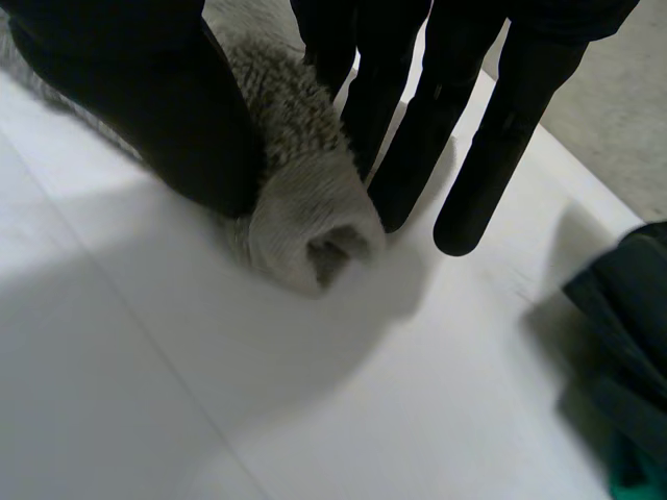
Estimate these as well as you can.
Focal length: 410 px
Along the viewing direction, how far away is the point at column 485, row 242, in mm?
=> It's about 211mm away.
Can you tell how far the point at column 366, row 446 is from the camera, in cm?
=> Roughly 10.6cm.
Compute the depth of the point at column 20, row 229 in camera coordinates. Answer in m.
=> Maybe 0.094m.
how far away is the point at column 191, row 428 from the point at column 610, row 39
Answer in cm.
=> roughly 56.4cm
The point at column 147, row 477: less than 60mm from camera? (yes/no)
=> no
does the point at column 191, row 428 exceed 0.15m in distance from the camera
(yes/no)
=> no
